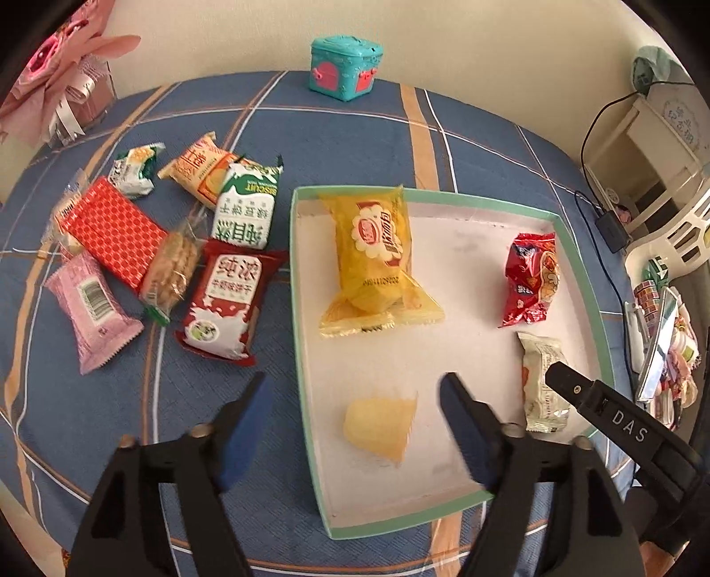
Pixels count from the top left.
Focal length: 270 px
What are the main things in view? Wrapped snacks, a tray, a teal box, a tablecloth and black grippers
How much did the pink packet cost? The photo doesn't show what the pink packet cost, so I can't tell.
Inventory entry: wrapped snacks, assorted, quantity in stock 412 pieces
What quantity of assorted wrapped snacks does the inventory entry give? The entry gives 412 pieces in stock.
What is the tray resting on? A table with a blue striped cloth
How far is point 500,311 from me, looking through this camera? Around 206 millimetres
